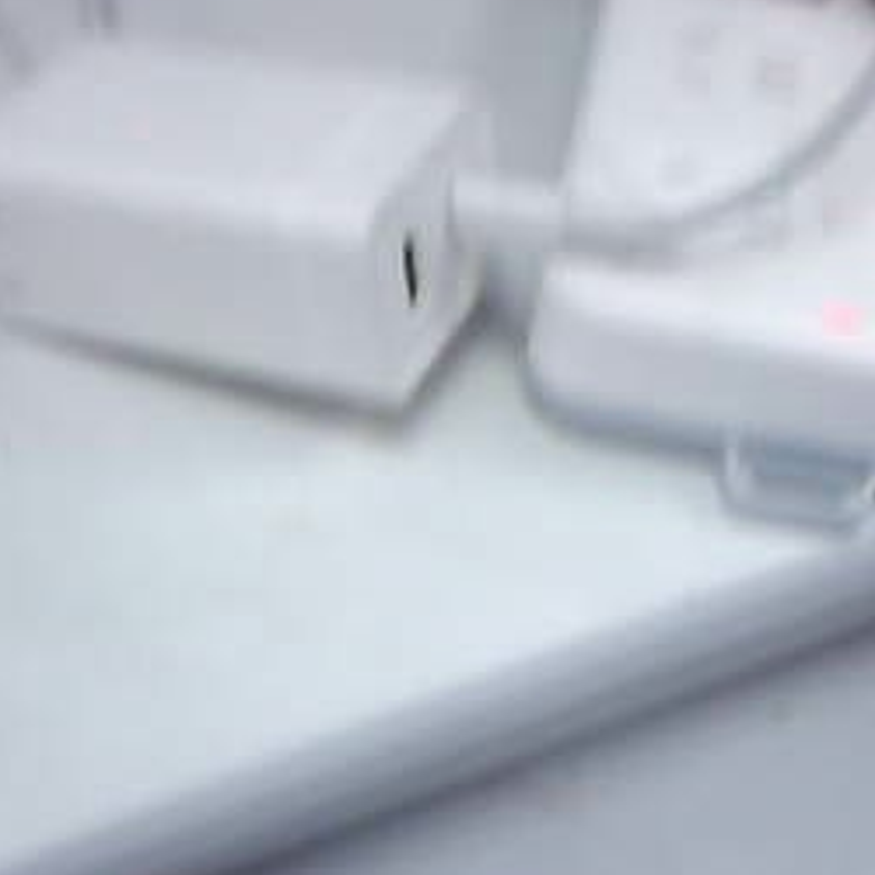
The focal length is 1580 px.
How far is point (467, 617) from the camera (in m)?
0.218
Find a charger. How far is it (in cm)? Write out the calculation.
Location: (229, 215)
Opposite edges: (183, 362), (245, 57)
Size in the image = √((245 − 183)² + (362 − 57)²) = 311 px
Actual size ≈ 4.6 cm
Distance = focal length × actual size / size in the image = 1580 × 4.6 / 311 = 23.4 cm
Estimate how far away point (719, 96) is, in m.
0.258
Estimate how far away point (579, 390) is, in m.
0.235
